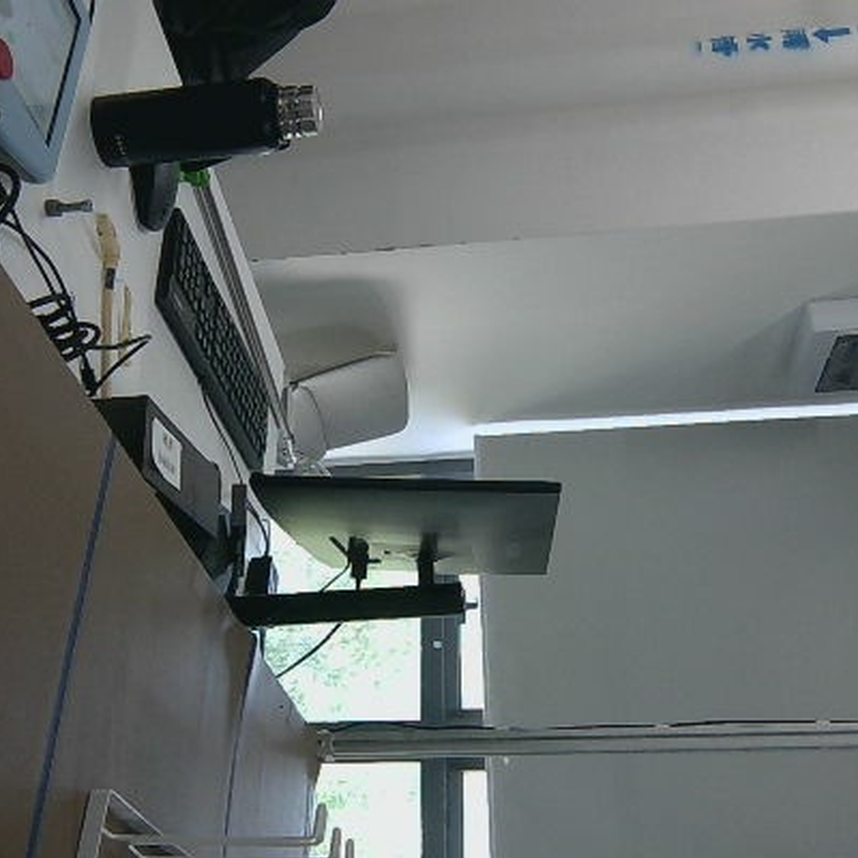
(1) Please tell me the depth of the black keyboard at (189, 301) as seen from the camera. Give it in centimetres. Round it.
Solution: approx. 122cm
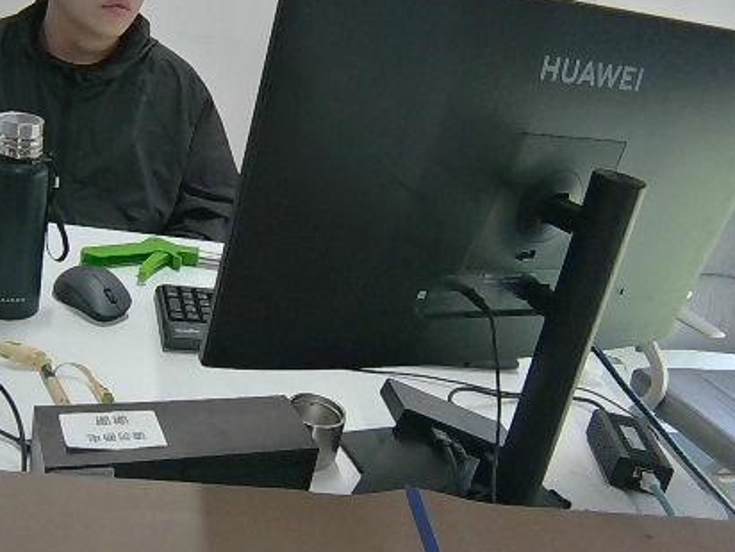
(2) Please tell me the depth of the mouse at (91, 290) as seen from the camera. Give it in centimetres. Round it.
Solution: approx. 97cm
